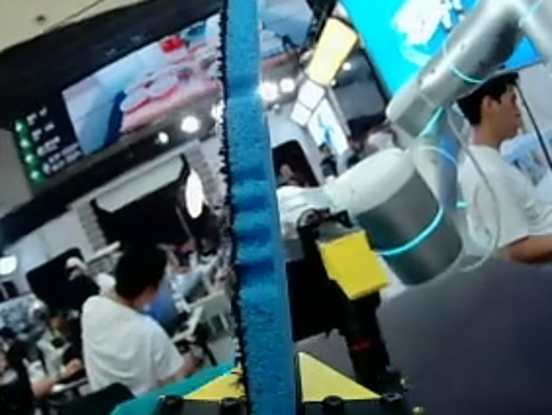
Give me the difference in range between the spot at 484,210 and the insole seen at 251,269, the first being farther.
I'd say 1.13 m.
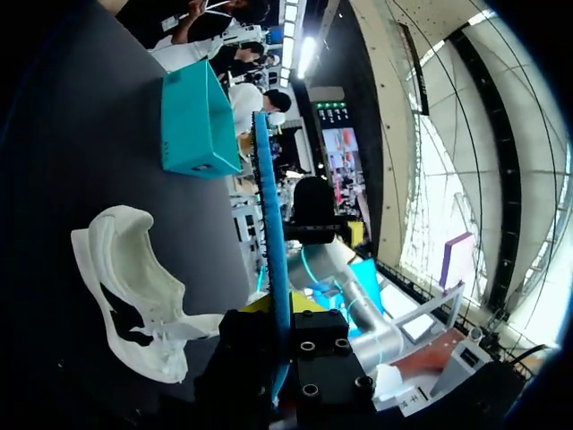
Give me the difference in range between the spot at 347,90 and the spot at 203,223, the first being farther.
I'd say 4.86 m.
